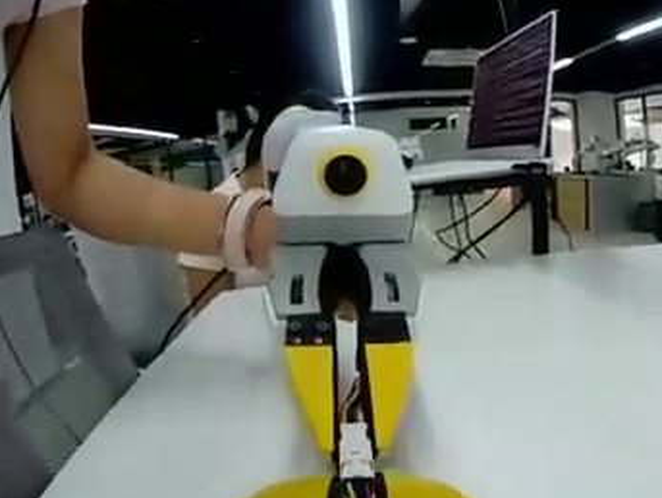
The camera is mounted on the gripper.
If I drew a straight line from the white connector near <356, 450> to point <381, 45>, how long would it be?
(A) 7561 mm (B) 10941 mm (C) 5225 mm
C
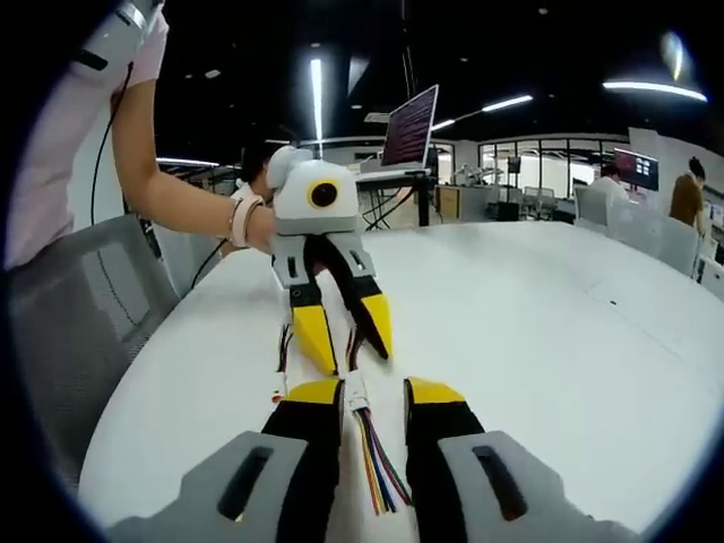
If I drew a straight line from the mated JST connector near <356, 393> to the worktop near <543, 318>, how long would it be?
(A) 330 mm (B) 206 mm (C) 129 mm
B
